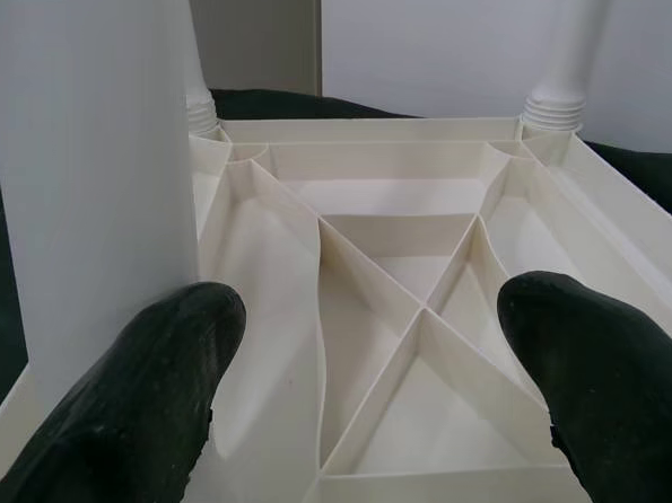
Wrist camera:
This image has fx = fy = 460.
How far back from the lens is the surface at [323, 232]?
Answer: 24.2 cm
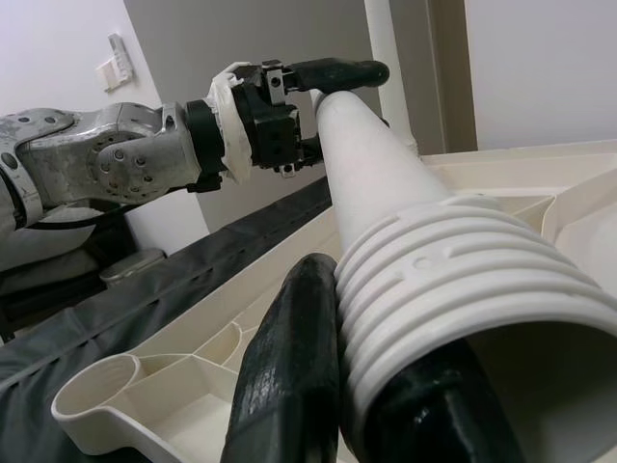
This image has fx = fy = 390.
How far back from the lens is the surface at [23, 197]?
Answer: 21.1 cm
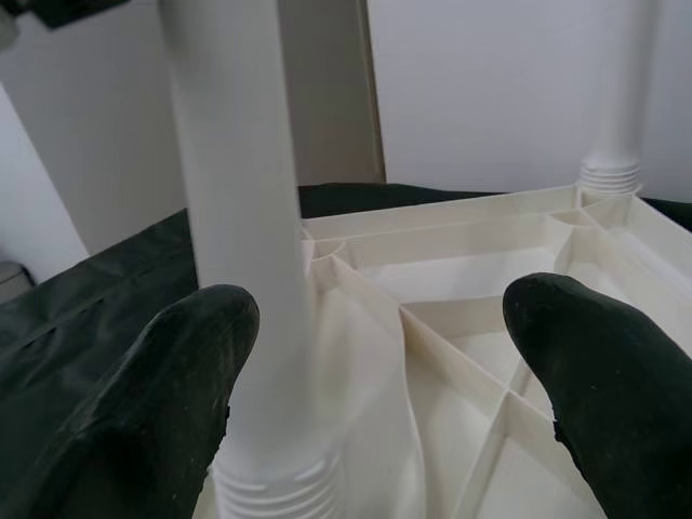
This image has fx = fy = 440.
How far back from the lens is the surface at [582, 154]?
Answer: 37.8 cm
